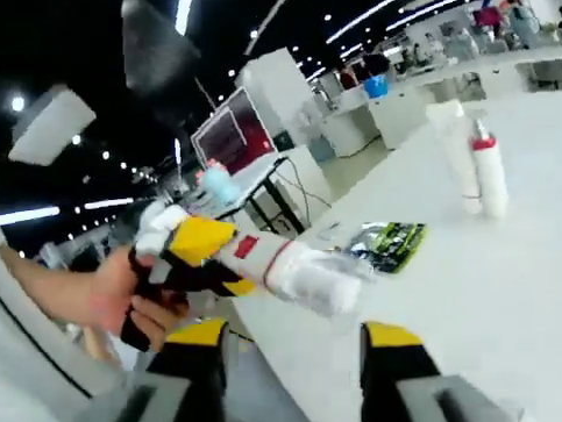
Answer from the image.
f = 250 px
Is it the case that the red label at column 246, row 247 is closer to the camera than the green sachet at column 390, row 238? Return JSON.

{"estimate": true}

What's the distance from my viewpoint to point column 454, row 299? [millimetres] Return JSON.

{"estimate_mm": 221}

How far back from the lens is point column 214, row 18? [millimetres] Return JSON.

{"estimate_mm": 2480}

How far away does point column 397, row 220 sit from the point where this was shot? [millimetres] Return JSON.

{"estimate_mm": 433}

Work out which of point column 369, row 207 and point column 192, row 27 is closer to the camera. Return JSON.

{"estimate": "point column 369, row 207"}

